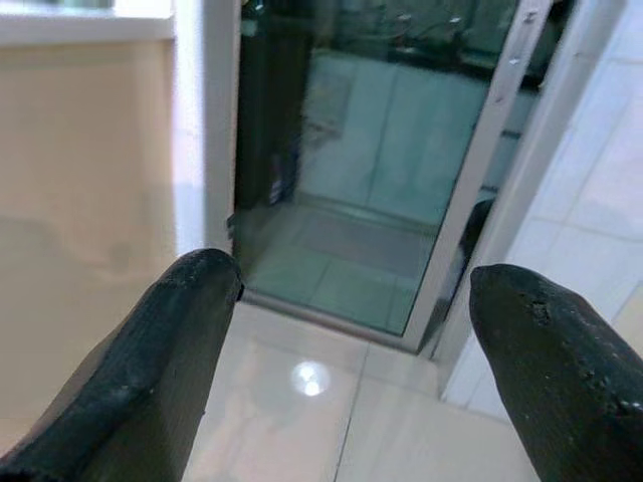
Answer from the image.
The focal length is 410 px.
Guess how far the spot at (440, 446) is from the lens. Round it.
The depth is 89 cm.
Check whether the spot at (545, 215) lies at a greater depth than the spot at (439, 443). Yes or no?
No
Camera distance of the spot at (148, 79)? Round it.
Depth: 80 cm.
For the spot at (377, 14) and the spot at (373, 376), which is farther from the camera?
Probably the spot at (373, 376).
